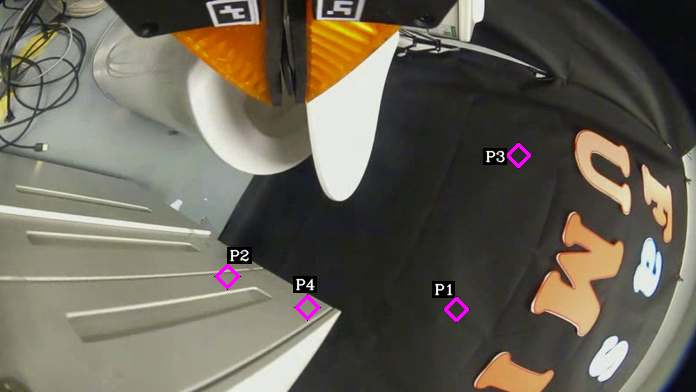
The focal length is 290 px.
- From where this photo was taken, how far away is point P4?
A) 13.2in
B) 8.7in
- A)
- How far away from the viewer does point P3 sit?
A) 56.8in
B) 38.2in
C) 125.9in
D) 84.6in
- B)
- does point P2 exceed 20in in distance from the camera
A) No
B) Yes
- A)
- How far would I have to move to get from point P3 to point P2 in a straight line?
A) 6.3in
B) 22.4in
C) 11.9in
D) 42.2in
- D)
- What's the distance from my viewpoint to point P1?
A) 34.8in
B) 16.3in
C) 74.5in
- A)
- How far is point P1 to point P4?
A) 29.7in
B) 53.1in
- A)
